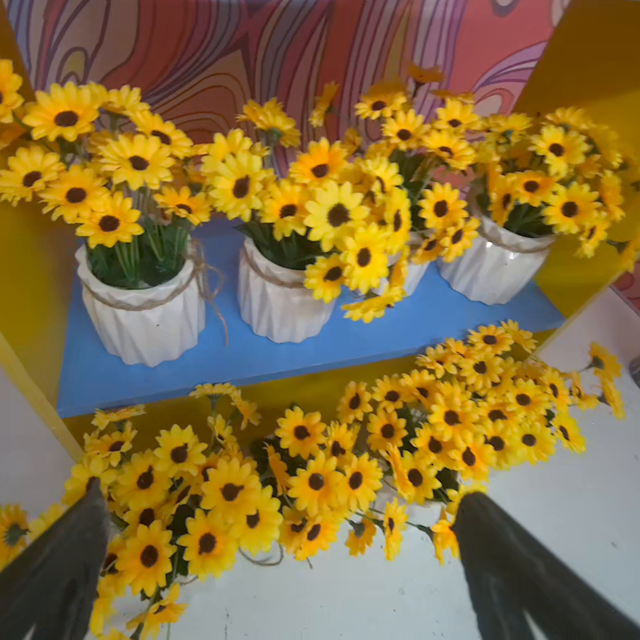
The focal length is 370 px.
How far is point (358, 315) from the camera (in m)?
0.255
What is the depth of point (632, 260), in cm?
29.2
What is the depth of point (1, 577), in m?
0.066
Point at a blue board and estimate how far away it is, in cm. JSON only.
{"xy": [435, 313], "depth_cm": 37.9}
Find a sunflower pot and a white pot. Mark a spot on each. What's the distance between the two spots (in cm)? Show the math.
Sunflower pot: at (502, 260), depth ≈ 35.7 cm
White pot: at (283, 313), depth ≈ 30.4 cm
Gap across the image ≈ 21.5 cm
Depth gap = 35.7 − 30.4 = 5.3 cm
Distance = √(gap across the image² + depth gap²) = √(21.5² + 5.3²) = 22.1 cm
